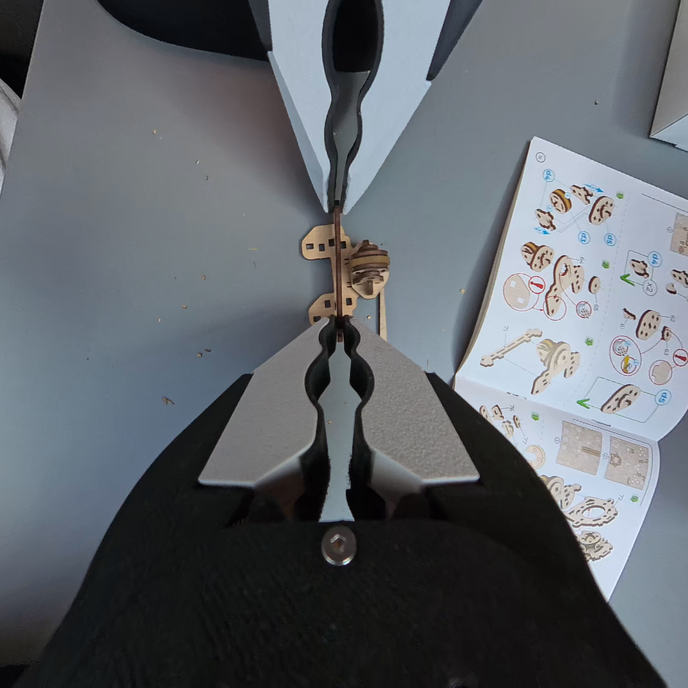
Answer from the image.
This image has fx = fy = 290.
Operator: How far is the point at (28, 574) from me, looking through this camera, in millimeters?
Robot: 159
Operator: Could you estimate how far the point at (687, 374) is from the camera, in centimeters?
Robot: 17.5
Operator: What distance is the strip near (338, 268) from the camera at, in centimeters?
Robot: 15.8
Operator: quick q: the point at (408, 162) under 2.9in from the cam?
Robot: nope
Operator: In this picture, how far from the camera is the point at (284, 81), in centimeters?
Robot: 11.1
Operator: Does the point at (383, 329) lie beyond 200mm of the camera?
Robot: nope
